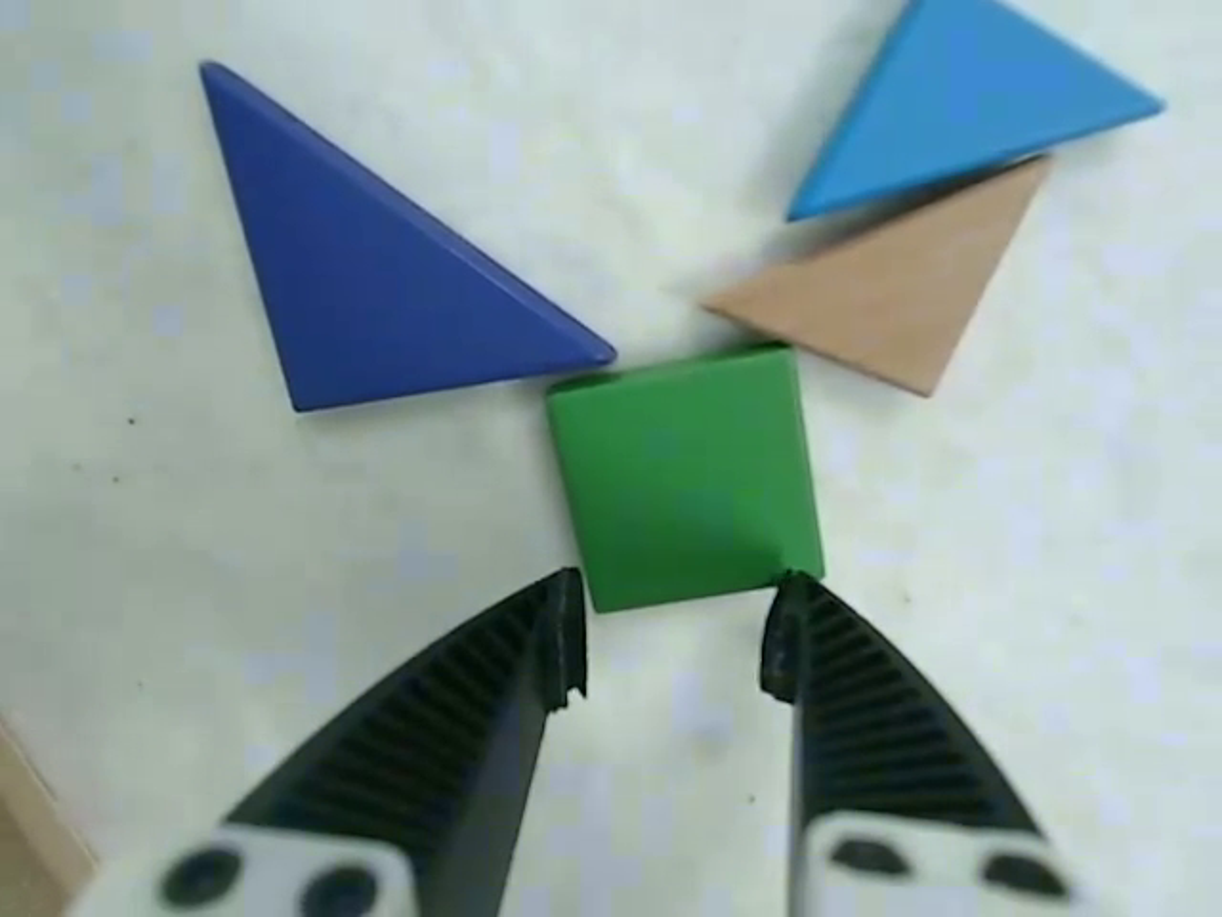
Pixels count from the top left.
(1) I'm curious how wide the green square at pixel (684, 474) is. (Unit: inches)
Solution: Around 1.4 inches
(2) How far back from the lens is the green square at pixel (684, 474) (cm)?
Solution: Around 12.3 centimeters
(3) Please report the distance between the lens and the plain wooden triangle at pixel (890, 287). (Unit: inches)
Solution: Around 4.4 inches
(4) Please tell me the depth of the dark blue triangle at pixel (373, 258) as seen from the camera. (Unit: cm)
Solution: Around 11.6 centimeters
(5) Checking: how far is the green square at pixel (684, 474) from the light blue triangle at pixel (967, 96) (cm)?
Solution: Around 5.9 centimeters
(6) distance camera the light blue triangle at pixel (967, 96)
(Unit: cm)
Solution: Around 10.4 centimeters
